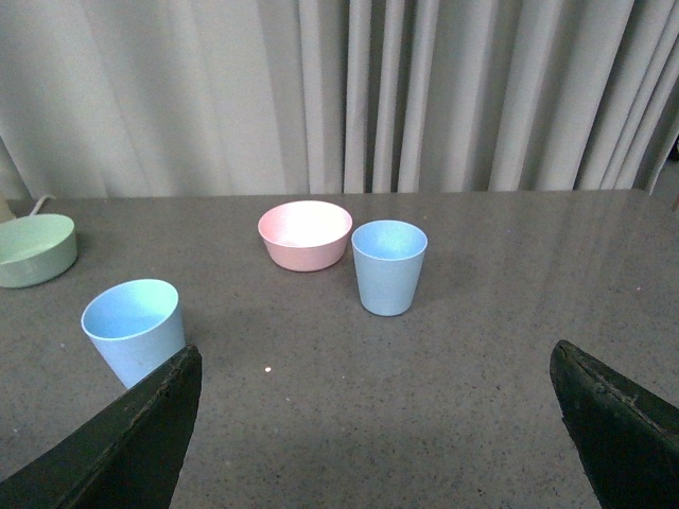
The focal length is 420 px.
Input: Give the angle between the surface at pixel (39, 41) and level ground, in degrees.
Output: 87°
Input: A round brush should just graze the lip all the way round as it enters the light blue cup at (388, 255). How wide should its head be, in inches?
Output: 3 in
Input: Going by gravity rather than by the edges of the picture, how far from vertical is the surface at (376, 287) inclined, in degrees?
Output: 9°
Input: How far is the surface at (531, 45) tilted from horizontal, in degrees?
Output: 85°
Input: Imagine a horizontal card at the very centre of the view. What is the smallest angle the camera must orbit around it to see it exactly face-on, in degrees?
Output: 58°
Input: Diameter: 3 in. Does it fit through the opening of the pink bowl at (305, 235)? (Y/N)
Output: Y
